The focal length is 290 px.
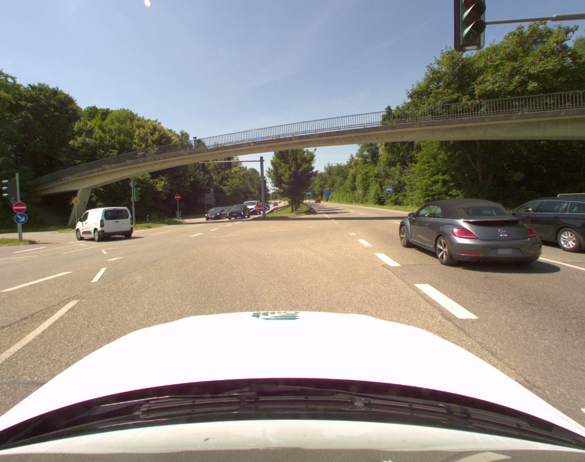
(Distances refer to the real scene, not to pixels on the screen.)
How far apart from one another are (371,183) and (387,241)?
43.8m

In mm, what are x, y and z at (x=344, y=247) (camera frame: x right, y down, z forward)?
(1629, 497, 9613)

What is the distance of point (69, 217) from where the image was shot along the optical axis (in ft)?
105

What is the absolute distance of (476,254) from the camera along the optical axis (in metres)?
6.04

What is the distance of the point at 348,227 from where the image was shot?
16462 mm

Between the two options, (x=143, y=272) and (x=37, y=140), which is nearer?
(x=143, y=272)

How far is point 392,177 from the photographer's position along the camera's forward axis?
135 feet

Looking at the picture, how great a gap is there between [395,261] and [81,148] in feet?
150

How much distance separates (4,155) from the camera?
30794mm

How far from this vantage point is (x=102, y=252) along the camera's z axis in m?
10.4

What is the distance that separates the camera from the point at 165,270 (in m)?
6.82

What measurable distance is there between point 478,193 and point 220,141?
21995 millimetres

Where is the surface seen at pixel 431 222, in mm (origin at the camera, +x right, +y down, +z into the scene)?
(3472, -251, 7689)

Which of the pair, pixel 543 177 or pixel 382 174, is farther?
pixel 382 174

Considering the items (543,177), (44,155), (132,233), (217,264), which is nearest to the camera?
(217,264)

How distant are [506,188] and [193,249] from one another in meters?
31.0

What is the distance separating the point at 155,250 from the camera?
9.97 m

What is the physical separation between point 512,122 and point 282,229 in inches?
595

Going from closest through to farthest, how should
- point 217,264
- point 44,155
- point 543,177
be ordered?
point 217,264 → point 543,177 → point 44,155

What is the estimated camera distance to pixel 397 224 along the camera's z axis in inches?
668

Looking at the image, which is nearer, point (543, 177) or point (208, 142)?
point (208, 142)

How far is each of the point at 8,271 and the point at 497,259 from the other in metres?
11.9

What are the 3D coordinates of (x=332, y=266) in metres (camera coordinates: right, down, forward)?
(0.92, 0.79, 7.05)
